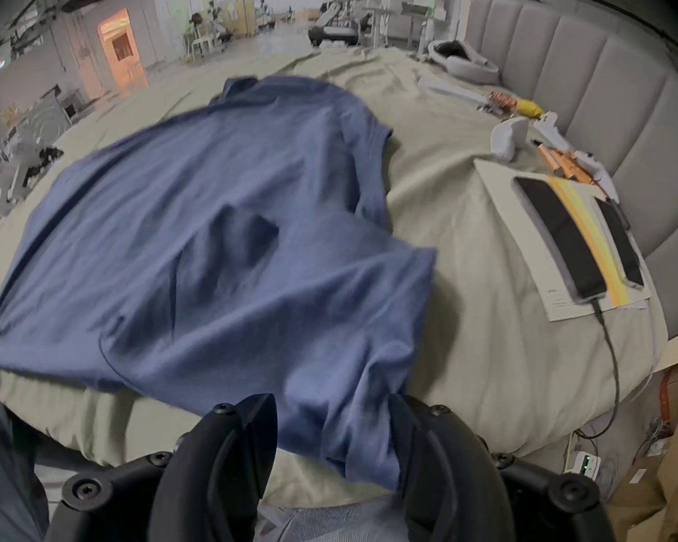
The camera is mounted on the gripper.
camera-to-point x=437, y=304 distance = 16.7 cm
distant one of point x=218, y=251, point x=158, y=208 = point x=158, y=208
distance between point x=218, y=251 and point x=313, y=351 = 10.3 cm
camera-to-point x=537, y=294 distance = 17.5 cm
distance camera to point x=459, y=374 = 14.1 cm
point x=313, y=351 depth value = 17.1 cm
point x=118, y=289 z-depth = 16.2 cm
